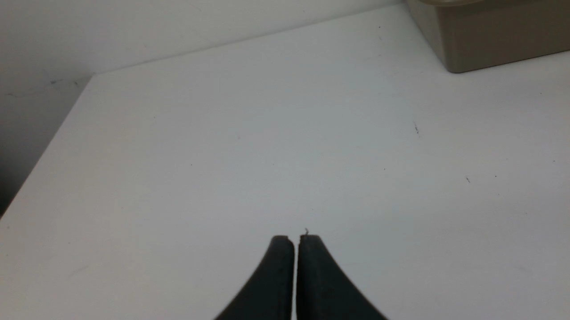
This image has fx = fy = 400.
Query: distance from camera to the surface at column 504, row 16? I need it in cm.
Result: 33.3
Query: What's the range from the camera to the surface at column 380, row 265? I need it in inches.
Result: 10.2
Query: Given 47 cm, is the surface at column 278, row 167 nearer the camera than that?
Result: yes
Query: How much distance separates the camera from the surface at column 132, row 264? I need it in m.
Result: 0.305
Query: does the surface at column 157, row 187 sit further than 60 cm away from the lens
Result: no
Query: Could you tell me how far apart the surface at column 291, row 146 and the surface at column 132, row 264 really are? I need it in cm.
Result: 16.4
